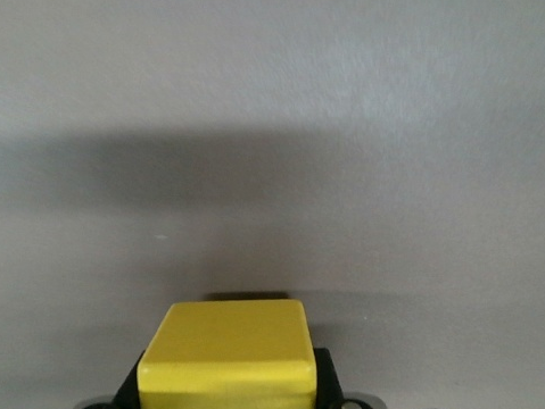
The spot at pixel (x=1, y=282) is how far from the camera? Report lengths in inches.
Depth: 6.8 inches.

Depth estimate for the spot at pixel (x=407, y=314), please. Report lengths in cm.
I'd estimate 17.4 centimetres.

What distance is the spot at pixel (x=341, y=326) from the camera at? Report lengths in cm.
Depth: 17.5 centimetres.

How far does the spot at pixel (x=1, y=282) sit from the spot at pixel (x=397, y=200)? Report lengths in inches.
Straight line: 6.2 inches.

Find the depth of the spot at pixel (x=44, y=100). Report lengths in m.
Close to 0.159 metres.

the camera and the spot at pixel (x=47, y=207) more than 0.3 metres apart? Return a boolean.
false

